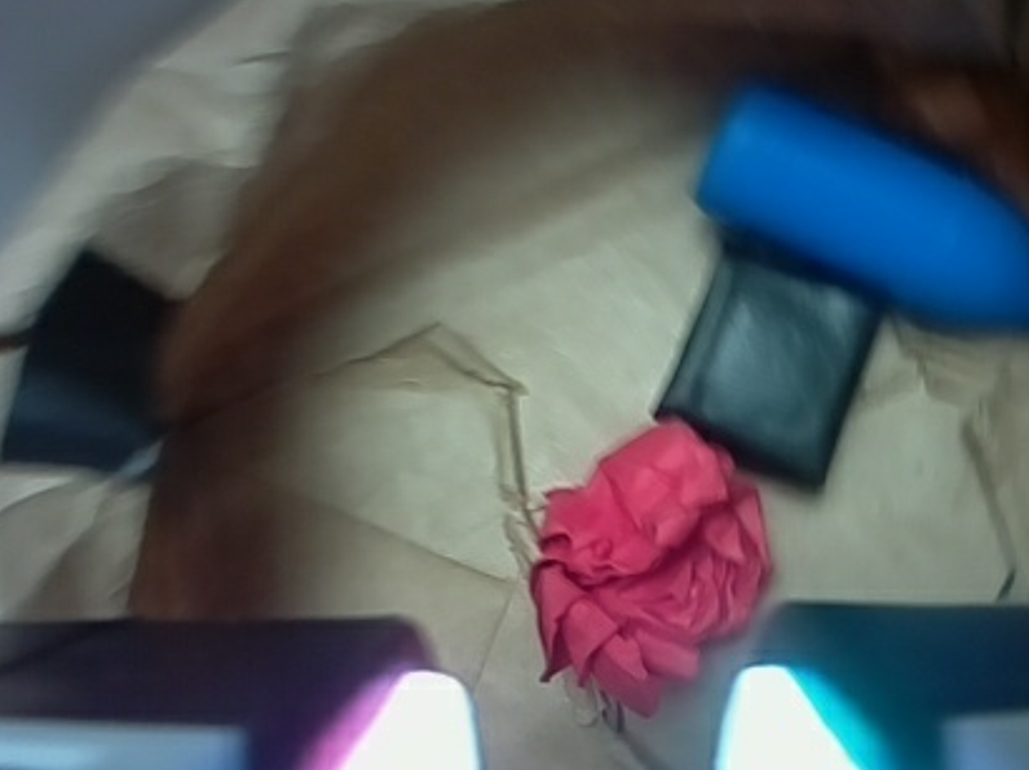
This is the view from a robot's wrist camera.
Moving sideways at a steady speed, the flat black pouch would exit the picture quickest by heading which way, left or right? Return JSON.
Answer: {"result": "right"}
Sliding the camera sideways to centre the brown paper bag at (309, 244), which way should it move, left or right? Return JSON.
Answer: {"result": "left"}
